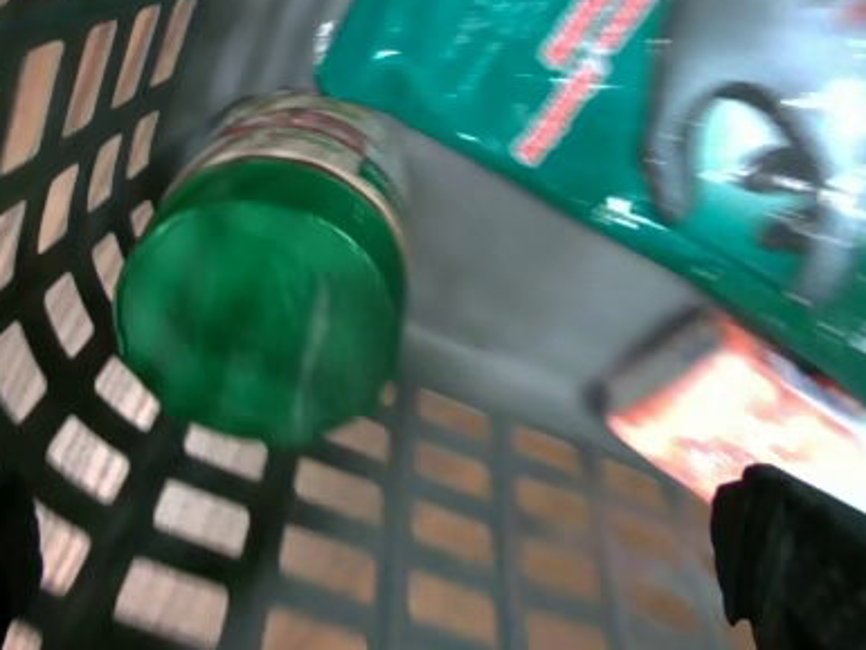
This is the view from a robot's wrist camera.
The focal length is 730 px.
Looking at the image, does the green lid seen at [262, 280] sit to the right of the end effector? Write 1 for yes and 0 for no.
0
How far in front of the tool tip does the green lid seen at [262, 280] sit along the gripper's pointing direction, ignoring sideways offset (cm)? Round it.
7 centimetres forward.
